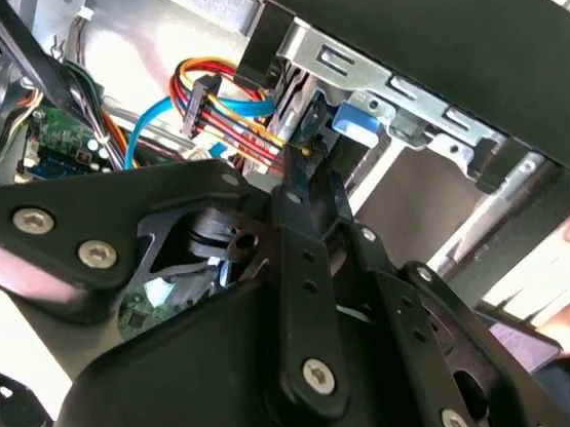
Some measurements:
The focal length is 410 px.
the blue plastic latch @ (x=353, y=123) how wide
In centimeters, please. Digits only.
1.1

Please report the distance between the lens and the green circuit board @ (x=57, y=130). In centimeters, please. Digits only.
30.3

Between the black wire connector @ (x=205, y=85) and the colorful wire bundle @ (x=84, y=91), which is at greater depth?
colorful wire bundle

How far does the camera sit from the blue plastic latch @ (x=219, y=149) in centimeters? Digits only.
26.7

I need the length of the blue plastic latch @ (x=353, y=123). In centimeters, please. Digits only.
1.6

